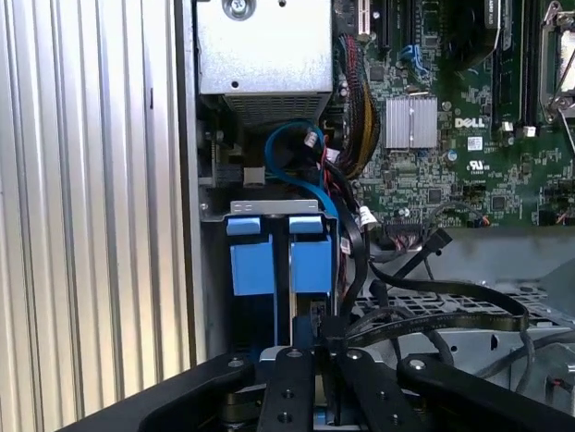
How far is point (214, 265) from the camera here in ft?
0.677

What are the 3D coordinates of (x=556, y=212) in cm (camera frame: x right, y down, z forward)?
(23.9, -0.3, 32.1)

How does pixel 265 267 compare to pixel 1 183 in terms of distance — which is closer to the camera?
pixel 265 267

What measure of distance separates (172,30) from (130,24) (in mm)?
37

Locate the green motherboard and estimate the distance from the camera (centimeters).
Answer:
[471, 131], 31.5 centimeters

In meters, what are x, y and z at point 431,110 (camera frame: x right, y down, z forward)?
(0.120, -0.088, 0.304)

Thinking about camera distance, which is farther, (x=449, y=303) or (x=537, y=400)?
(x=449, y=303)

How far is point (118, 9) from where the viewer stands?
324 millimetres

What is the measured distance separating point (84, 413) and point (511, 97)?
18.84 inches

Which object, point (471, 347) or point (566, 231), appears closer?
point (471, 347)

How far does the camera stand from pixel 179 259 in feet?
1.111

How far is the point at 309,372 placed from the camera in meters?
0.103

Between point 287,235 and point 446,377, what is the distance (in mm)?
107

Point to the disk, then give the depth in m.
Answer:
(311, 266), 0.185 m

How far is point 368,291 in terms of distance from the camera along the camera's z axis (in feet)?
1.044

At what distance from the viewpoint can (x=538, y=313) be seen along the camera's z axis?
0.277 m

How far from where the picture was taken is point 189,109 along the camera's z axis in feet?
0.542

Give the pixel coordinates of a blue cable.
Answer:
(270, 154)

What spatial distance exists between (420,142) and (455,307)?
0.139 m

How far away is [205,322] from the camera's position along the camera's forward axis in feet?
0.590
